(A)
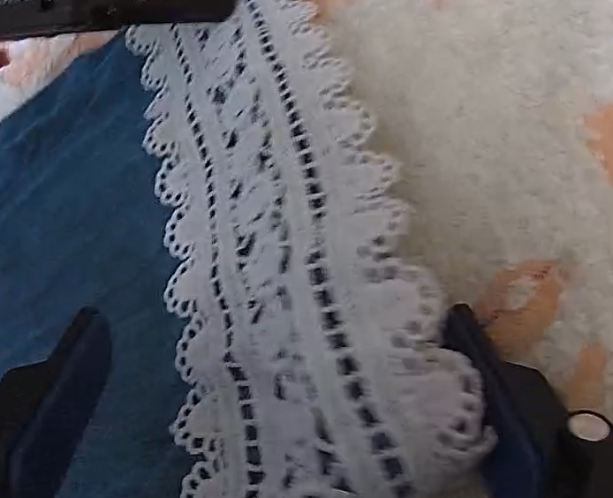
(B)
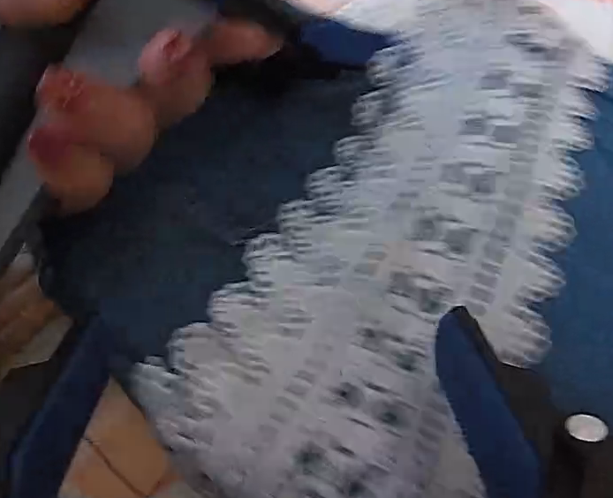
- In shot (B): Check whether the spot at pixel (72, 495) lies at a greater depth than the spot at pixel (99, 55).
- yep
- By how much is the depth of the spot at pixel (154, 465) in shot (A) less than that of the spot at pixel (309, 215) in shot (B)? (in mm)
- 38 millimetres
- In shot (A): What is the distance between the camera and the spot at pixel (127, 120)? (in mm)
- 183 millimetres
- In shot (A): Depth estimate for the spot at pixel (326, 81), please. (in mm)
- 142 millimetres
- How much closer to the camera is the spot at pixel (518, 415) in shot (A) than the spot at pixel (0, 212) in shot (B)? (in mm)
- 35 millimetres
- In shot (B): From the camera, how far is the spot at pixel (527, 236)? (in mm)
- 145 millimetres
